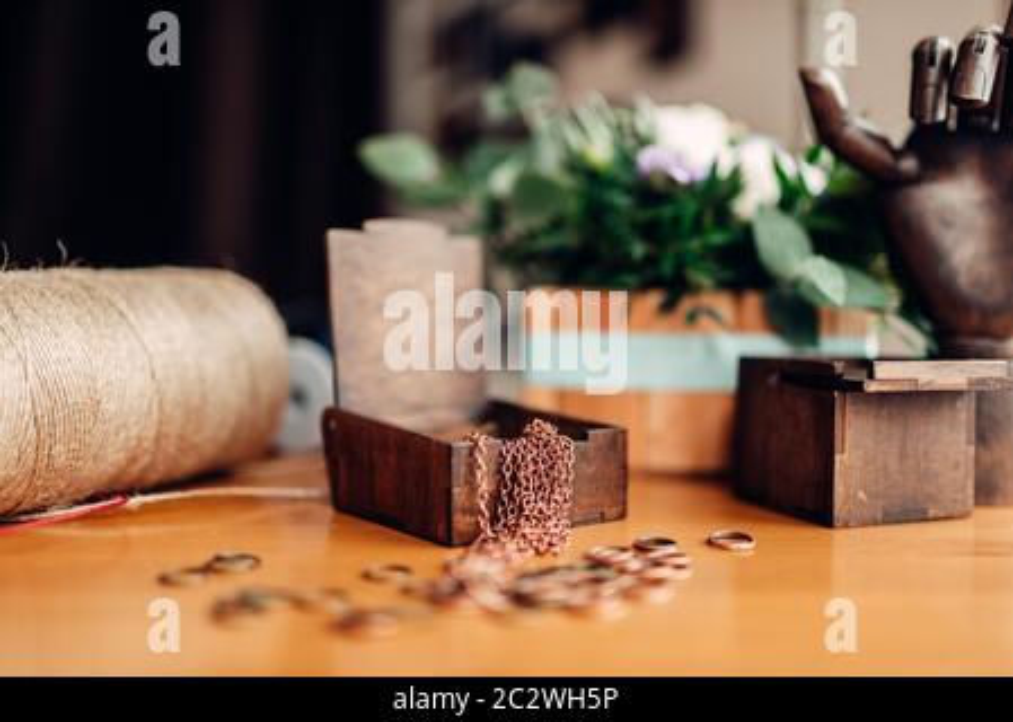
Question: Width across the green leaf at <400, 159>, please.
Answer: 3.1 centimeters

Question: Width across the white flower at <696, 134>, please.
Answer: 4.0 centimeters

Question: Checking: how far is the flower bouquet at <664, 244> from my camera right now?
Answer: Approximately 78.5 centimeters.

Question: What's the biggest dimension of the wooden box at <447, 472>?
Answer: It's about 12.2 centimeters long.

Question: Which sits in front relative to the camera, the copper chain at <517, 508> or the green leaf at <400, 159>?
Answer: The copper chain, it seems.

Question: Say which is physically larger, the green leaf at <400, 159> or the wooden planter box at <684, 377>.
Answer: The wooden planter box is bigger in reality.

